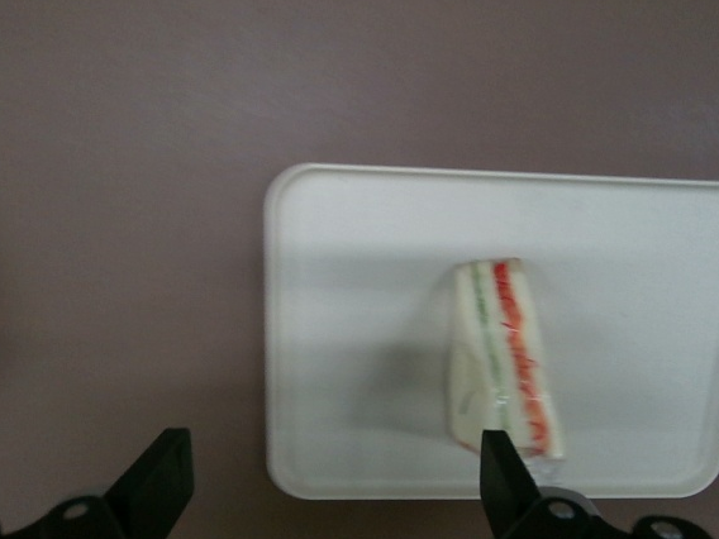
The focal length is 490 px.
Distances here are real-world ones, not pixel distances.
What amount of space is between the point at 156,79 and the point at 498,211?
259 millimetres

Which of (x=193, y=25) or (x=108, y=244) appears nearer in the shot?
(x=193, y=25)

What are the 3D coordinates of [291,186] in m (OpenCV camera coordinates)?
(-0.048, -0.060, 0.357)

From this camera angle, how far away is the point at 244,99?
0.347 metres

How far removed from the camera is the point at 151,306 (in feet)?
1.227

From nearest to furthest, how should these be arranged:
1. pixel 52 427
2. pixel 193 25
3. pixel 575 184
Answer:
pixel 193 25 < pixel 575 184 < pixel 52 427

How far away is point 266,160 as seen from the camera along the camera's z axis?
0.355 metres

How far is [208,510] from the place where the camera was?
0.407 m

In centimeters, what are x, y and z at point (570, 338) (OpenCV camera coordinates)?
(16.7, 5.5, 38.2)

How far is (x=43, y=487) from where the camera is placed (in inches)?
15.75

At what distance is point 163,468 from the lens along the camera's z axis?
0.424ft

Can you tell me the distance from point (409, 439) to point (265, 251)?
190 mm

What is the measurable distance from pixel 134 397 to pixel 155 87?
0.233 m

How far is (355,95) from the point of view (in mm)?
348

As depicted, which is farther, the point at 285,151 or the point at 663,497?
the point at 663,497

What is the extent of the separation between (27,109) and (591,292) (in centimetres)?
43.0

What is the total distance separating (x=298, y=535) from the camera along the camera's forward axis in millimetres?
413

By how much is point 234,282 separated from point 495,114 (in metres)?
0.227

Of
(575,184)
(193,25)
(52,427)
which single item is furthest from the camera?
(52,427)

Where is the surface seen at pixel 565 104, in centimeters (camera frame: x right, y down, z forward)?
(14.9, -11.9, 35.0)

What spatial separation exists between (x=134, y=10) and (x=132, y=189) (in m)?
0.118

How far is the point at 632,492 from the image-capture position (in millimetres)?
409

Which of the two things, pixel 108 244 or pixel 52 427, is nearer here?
pixel 108 244
